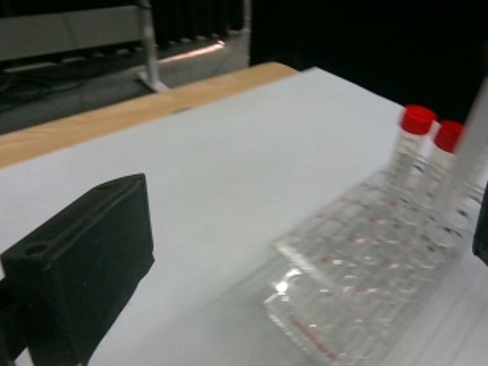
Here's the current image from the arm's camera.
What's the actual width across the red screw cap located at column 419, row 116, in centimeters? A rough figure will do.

I'd say 2 centimetres.

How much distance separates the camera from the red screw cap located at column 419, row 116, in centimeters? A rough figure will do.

It's about 22 centimetres away.

